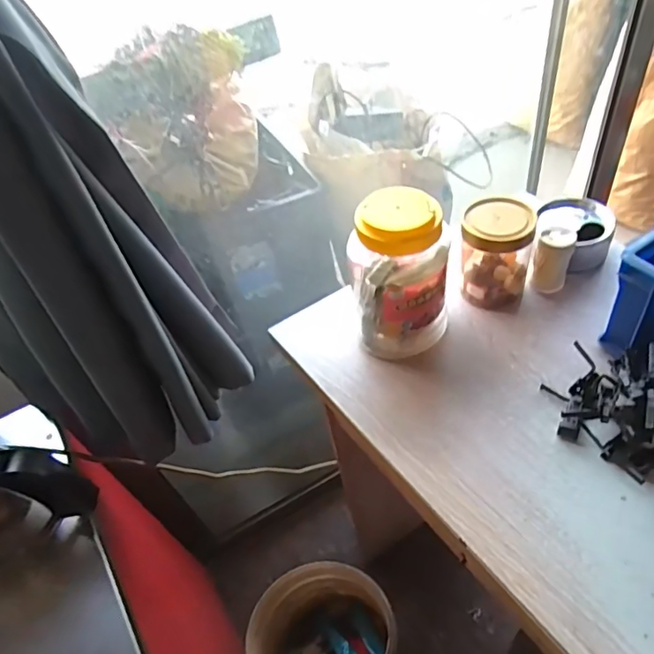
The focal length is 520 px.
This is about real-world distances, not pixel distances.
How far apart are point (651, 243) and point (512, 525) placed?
1.037 feet

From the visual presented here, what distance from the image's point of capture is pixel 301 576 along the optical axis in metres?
0.96

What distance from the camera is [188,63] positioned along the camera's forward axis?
87.3 centimetres

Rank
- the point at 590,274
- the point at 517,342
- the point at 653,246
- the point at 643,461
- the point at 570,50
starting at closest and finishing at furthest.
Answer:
the point at 643,461 → the point at 653,246 → the point at 517,342 → the point at 590,274 → the point at 570,50

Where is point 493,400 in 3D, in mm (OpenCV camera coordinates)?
(188, 83, 555)

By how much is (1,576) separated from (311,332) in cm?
43.1

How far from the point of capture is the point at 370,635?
3.329 feet

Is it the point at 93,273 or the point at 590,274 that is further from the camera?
the point at 590,274

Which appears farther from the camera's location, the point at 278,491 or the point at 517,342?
the point at 278,491

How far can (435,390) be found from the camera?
581mm

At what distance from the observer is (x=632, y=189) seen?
1758 millimetres

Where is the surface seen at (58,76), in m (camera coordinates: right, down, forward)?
(-0.196, -0.182, 0.458)

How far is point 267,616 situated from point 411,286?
722 mm

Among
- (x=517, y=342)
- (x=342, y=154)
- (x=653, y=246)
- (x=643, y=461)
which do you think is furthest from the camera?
(x=342, y=154)

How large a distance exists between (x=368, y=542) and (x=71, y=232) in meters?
0.80

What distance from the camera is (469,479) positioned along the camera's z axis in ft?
1.58

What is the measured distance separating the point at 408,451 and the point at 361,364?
0.13m

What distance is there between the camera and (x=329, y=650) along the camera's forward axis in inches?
38.35

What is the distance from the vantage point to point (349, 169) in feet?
3.90

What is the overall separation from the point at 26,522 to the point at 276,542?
780mm

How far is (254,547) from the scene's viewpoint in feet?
4.11

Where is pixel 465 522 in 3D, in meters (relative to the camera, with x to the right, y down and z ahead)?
(0.130, 0.182, 0.448)
